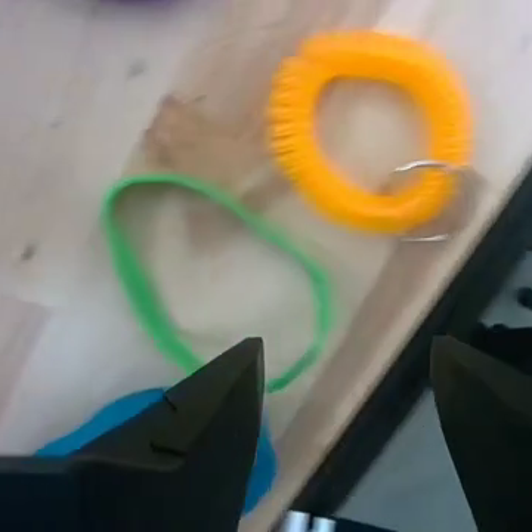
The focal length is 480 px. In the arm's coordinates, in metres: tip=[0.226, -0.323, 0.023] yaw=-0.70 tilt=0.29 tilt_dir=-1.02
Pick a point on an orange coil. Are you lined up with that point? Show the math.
Orange coil: pixel (374, 56)
Going straight down, the gripper lands at: (315, 294)
Error right in the image ≈ 0.014 m
Error up in the image ≈ 0.061 m
Image right, in the arm's axes = (cos(yaw), sin(yaw)) = (cos(-0.70), sin(-0.70)) = (0.765, -0.644)
Image up, in the arm's axes = (-sin(yaw), cos(yaw)) = (0.644, 0.765)
Move = error right × image right + error up × image up = 0.014 × (0.765, -0.644) + 0.061 × (0.644, 0.765) = (0.050, 0.038) m
New position = tip + move = (0.226, -0.323) + (0.050, 0.038) = (0.276, -0.285) m
Length of the move = √(0.050² + 0.038²) = 0.063 m
Lined up (within 0.02 m)? 0.063 ≥ 0.02, so no
